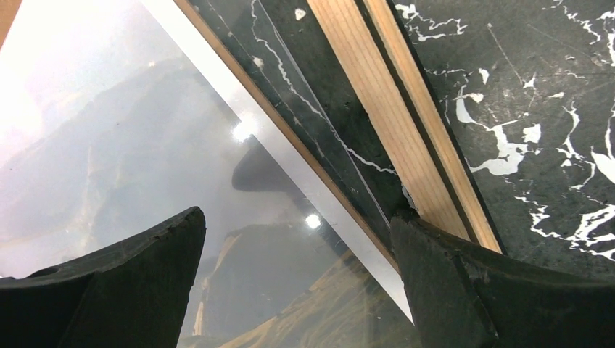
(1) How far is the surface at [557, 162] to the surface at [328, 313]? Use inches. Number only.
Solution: 5.4
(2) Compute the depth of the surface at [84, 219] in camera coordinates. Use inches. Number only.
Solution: 8.1
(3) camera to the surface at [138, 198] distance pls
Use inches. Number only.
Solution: 7.3
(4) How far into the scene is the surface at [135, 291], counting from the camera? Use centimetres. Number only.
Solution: 8.8
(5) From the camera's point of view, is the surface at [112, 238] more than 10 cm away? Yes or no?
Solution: Yes
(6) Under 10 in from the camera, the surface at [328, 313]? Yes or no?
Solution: Yes
